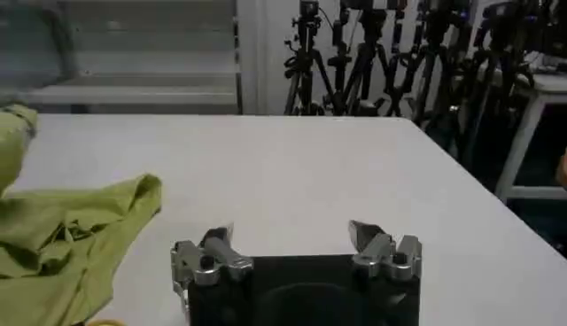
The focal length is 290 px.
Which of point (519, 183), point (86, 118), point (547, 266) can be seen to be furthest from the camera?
point (519, 183)

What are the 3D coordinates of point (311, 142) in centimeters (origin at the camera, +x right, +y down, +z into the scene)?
(4.7, -5.1, 57.1)

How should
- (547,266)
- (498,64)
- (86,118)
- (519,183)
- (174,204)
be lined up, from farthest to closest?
(519,183), (498,64), (86,118), (174,204), (547,266)

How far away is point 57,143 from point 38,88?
1.00 m

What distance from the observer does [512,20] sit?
1121 millimetres

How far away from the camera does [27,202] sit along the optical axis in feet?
1.19

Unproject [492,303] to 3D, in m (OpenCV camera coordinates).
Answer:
(0.178, 0.117, 0.251)

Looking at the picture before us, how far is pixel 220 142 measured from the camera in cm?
56.8

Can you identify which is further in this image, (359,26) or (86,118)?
(359,26)

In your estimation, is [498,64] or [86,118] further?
[498,64]

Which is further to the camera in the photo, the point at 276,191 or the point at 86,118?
the point at 86,118

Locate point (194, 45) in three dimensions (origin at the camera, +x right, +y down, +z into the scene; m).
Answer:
(-0.446, -0.592, 1.407)

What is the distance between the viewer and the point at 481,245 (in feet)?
1.03

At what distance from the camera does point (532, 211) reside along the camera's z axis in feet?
4.34

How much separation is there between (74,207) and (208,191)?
163mm

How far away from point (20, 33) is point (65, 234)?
1.38m

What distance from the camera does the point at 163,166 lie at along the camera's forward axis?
0.48 meters

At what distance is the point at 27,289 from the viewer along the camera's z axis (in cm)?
25.5

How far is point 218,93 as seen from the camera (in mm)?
1131

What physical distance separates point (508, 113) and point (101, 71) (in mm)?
1850

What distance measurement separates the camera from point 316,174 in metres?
0.46

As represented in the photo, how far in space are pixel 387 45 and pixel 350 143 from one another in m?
1.14

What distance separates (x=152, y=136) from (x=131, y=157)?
9.2cm
